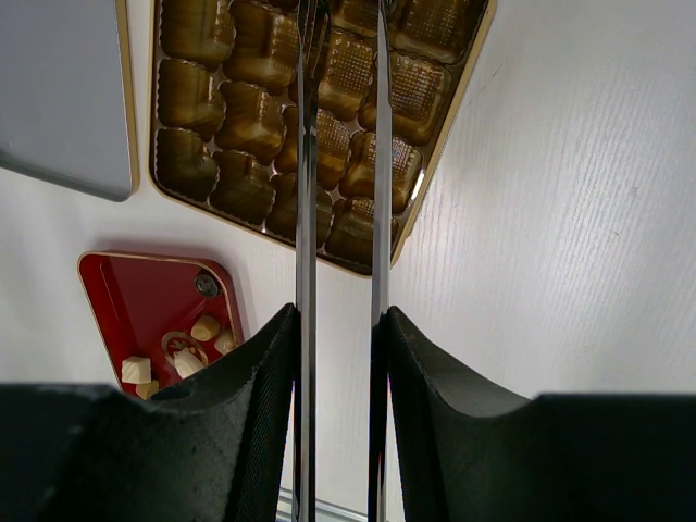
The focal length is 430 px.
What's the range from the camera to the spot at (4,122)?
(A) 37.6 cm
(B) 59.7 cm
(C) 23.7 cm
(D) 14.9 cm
(A)
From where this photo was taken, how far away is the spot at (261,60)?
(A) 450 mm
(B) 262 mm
(B)
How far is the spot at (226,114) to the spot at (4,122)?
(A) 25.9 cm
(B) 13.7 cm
(A)
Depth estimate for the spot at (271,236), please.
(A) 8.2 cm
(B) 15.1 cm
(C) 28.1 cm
(C)
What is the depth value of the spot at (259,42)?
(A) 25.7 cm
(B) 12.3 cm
(A)
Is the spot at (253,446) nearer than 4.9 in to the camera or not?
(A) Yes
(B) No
(A)
